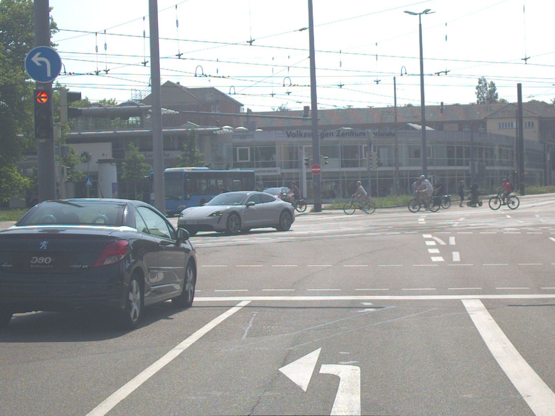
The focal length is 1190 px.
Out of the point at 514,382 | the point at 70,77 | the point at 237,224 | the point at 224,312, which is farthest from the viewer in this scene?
the point at 237,224

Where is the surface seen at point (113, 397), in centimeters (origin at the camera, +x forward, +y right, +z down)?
(860, -118, 136)

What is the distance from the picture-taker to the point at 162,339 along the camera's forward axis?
11955 millimetres

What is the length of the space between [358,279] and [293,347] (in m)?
8.60

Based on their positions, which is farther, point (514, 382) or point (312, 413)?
point (514, 382)

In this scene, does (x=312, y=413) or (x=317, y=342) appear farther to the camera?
(x=317, y=342)

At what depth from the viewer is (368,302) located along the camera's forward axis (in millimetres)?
15621

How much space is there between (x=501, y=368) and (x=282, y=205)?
30113 mm

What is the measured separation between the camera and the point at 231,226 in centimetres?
3826

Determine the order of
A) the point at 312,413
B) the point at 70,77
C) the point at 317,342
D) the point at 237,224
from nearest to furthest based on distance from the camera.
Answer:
the point at 312,413 → the point at 317,342 → the point at 70,77 → the point at 237,224

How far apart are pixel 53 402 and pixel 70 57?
11932 millimetres

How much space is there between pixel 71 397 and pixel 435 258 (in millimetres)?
17774

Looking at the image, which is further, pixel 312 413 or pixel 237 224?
pixel 237 224

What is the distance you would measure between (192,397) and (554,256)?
18.6 metres

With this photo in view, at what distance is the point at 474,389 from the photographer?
9057 millimetres

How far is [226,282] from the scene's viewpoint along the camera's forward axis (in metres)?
19.4

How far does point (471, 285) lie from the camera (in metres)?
18.5

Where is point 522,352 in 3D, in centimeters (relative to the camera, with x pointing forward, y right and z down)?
(1091, 226, 132)

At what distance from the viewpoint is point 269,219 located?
39551mm

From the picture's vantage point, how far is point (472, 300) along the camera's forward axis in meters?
16.1

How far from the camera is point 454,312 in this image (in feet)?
48.1

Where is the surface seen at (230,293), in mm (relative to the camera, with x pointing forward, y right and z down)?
(17481, -690, 1242)

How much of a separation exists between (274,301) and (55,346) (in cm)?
514
